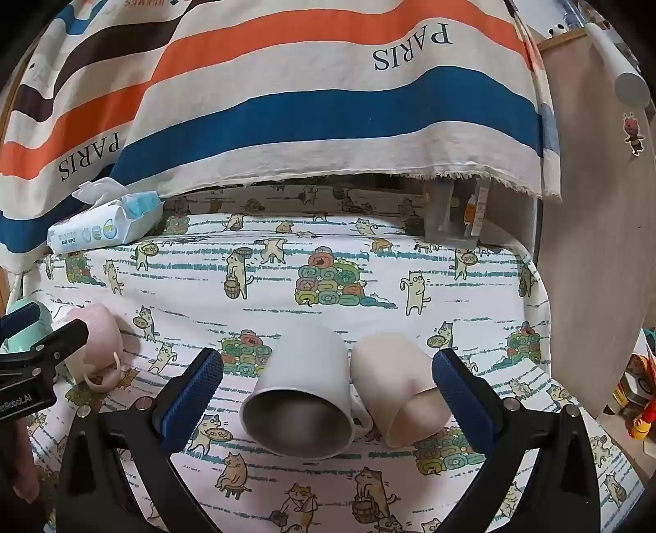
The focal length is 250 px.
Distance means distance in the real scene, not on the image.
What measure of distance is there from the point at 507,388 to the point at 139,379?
0.449 m

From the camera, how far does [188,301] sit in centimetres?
26.0

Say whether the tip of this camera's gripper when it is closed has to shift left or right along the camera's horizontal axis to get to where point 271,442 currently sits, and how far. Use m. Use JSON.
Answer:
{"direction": "left", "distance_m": 0.047}

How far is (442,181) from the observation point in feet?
0.822

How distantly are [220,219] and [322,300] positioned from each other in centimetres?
19.8

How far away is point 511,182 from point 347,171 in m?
0.190

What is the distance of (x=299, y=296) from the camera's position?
265 mm

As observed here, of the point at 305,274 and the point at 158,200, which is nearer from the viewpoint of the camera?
the point at 305,274

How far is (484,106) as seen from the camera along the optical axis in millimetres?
167

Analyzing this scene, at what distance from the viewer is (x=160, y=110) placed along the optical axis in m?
0.232

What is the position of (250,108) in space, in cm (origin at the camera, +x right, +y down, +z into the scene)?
(-9.5, -20.4, 24.6)

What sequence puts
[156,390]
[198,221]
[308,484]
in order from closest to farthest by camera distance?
[308,484] → [156,390] → [198,221]

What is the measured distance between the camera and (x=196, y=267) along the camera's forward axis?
9.98 inches

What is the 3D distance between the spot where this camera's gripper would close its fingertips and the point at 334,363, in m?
0.076

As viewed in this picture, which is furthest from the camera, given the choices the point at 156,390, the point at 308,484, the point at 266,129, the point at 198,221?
the point at 198,221

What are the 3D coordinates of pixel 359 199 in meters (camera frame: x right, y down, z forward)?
(0.052, -0.127, 0.404)

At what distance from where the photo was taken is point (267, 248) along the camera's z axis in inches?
10.09

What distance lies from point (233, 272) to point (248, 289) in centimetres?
2.5

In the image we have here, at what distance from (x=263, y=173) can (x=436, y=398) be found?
1.001 feet

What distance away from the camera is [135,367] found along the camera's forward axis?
23.8 cm

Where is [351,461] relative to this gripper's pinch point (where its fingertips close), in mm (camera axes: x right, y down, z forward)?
(18, 112, 33)

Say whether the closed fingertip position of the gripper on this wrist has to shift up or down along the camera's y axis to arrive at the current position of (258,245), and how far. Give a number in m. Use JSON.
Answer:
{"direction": "up", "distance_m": 0.069}

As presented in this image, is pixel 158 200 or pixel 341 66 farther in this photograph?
pixel 158 200

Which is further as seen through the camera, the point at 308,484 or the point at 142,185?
the point at 142,185

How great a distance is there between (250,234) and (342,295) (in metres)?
0.135

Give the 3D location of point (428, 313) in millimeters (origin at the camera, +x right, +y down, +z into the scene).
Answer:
(119, 44, 279)

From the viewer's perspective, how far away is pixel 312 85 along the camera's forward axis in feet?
0.766
